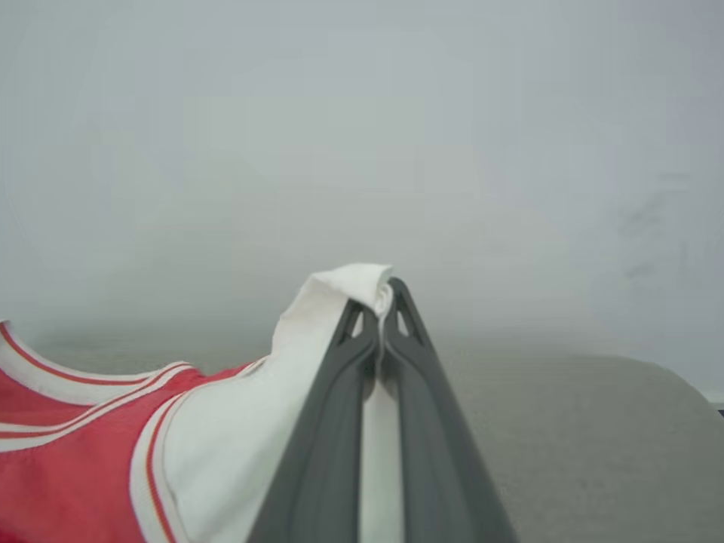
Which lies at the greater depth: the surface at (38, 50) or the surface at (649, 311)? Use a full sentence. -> As for the surface at (38, 50) and the surface at (649, 311), the farther away is the surface at (649, 311).
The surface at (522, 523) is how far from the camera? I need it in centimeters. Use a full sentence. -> Judging by eye, the surface at (522, 523) is 28.5 cm from the camera.
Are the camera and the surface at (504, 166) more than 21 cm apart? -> yep
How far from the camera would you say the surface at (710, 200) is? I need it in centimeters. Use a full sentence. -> Looking through the camera, the surface at (710, 200) is about 46.2 cm away.
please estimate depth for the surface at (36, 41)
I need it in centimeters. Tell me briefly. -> The depth of the surface at (36, 41) is 44.6 cm.
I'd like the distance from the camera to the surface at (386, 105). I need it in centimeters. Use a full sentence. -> The surface at (386, 105) appears at a camera distance of 44.6 cm.
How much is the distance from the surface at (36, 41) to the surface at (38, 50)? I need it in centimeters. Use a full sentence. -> Taking depth into account, the surface at (36, 41) and the surface at (38, 50) are 1.1 cm apart.
